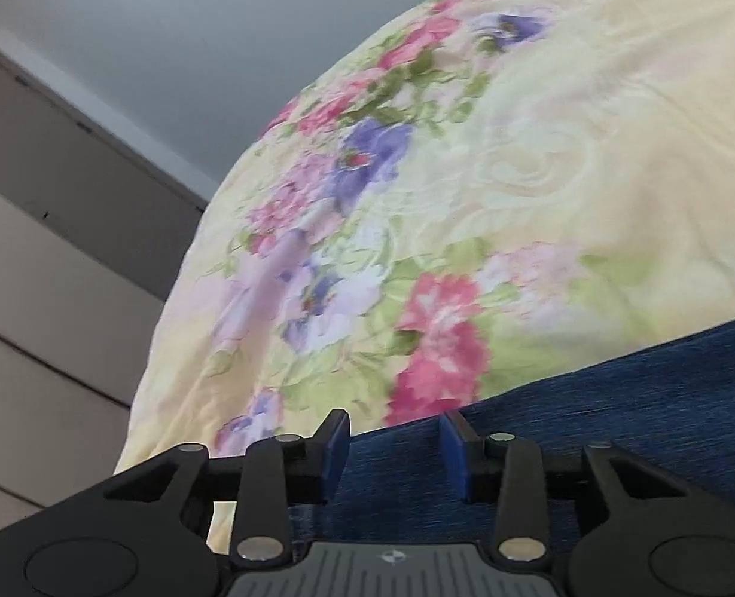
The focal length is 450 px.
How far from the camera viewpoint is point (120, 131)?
7.025 ft

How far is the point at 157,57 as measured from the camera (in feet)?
6.016

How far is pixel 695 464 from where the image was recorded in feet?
0.336

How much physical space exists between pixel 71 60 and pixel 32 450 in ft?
6.789

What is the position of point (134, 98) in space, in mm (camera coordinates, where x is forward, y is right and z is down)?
(2067, -1305, -1117)

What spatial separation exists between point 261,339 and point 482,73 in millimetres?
271

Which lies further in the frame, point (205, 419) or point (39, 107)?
point (39, 107)

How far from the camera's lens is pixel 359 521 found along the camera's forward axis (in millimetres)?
162

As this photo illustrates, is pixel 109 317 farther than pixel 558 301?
Yes

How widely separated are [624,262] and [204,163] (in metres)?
2.667

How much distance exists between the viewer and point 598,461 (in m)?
0.084

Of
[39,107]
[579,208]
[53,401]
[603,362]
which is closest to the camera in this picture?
[603,362]

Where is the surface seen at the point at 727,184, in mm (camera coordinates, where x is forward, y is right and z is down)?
(136, 148, -49)

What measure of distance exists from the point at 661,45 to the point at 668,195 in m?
0.133

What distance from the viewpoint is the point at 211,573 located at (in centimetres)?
5.3

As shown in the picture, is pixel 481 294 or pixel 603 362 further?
pixel 481 294

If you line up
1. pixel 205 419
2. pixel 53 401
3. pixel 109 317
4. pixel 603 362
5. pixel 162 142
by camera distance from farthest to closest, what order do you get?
pixel 162 142 → pixel 109 317 → pixel 53 401 → pixel 205 419 → pixel 603 362

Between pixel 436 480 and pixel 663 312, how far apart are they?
10.3 centimetres

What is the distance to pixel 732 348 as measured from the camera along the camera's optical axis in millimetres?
110

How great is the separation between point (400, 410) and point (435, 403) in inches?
0.85

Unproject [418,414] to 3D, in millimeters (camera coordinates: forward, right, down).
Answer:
(196, 23, 52)

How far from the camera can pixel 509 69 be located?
0.292 meters

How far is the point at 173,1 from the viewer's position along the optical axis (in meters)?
1.564
